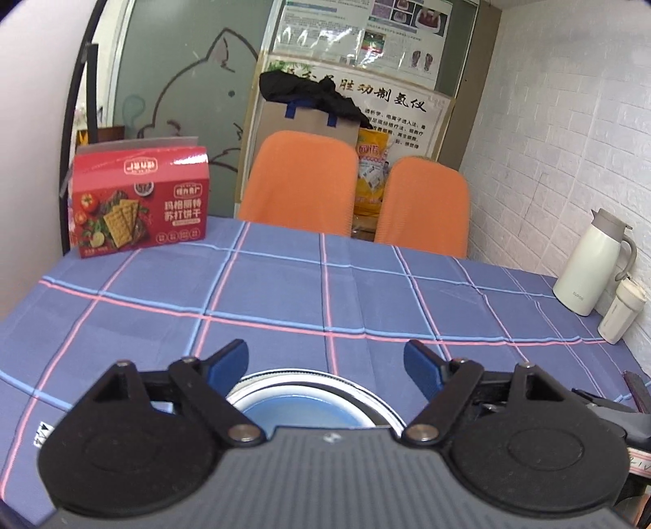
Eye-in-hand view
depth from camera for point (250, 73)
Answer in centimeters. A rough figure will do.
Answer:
115
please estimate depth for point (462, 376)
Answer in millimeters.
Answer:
87
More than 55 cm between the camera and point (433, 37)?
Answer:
yes
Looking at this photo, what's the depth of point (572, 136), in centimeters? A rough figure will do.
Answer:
68
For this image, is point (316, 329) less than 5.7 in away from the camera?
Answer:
no
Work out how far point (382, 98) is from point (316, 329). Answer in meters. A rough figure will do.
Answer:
1.25
